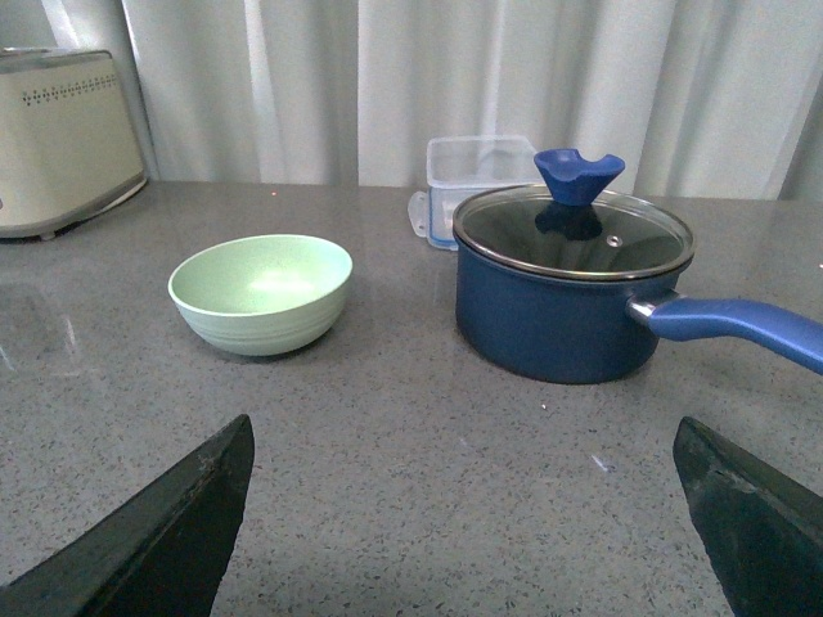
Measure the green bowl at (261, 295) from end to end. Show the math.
Physical size ≈ 12.0 cm
Edges: (171, 295), (346, 295)
Apparent size = 346 − 171 = 175 px
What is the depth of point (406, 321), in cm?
42.3
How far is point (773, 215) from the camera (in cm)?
64.0
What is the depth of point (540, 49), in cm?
62.2
